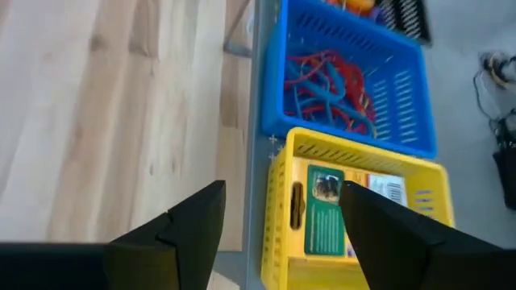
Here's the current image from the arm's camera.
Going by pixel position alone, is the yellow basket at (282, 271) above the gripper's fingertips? no
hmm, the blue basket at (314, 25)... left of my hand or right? right
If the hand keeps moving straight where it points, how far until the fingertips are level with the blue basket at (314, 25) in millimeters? about 159 millimeters
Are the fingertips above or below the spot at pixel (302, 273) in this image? above
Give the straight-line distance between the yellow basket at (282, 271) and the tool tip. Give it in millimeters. about 73 millimeters
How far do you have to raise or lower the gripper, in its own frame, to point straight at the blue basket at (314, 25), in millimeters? up by 75 millimeters
